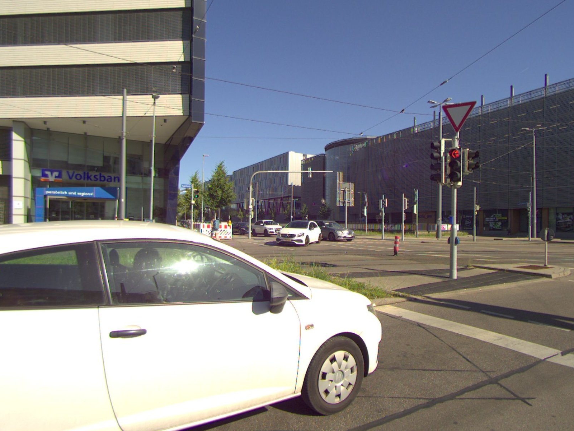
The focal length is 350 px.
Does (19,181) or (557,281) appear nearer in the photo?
(557,281)

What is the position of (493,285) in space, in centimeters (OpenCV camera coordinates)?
(461, 150, 793)

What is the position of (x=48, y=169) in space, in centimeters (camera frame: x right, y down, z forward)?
(-1977, -368, 2909)

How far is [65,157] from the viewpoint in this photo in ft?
98.0

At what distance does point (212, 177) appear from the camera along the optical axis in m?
35.8

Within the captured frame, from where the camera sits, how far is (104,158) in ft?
115

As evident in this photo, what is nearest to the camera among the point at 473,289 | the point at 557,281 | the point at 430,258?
the point at 473,289

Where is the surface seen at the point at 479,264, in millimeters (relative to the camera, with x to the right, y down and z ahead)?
(5937, 1472, 10991)

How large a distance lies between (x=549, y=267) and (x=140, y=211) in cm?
3071

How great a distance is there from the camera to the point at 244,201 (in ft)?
91.7

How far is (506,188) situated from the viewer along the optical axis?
62.6 metres

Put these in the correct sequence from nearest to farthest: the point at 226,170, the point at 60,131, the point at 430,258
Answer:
the point at 430,258 < the point at 60,131 < the point at 226,170

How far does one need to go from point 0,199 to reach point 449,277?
1336 inches

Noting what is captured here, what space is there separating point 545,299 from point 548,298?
0.14 m

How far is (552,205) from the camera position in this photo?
187 ft

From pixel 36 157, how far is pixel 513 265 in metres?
36.8

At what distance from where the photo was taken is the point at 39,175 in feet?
94.1

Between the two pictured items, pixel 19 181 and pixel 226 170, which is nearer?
pixel 19 181

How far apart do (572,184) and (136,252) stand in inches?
2689

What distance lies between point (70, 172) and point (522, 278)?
3251cm

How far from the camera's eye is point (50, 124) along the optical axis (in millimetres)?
28072

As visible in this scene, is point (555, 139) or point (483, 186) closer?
point (555, 139)

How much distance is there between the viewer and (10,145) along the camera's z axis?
2631 centimetres
